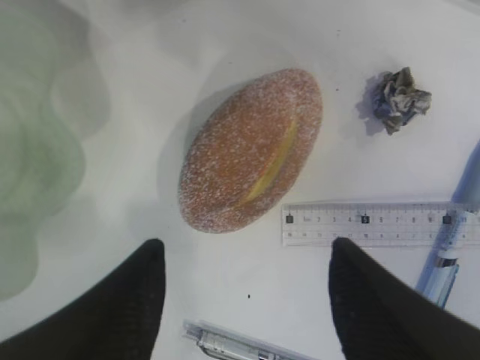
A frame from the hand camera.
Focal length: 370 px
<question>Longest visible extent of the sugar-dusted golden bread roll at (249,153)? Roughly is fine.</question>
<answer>From one end to the other, the sugar-dusted golden bread roll at (249,153) is roughly 11 centimetres.</answer>
